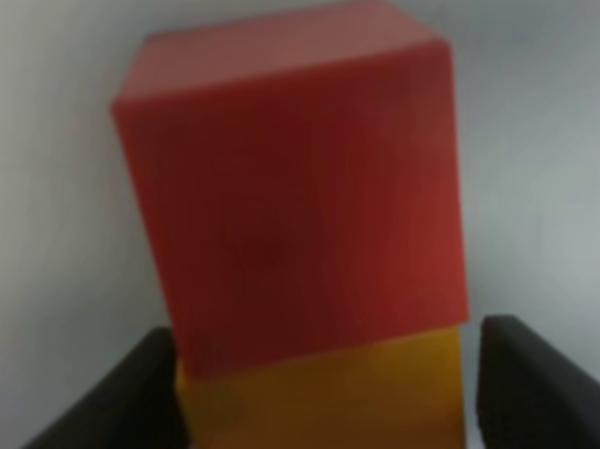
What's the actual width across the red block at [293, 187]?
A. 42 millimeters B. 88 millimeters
A
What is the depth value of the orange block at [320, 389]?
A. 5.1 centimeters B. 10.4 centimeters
B
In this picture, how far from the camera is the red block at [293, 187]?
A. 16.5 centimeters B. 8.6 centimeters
B
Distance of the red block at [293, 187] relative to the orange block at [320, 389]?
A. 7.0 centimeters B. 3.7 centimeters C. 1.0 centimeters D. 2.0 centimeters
B
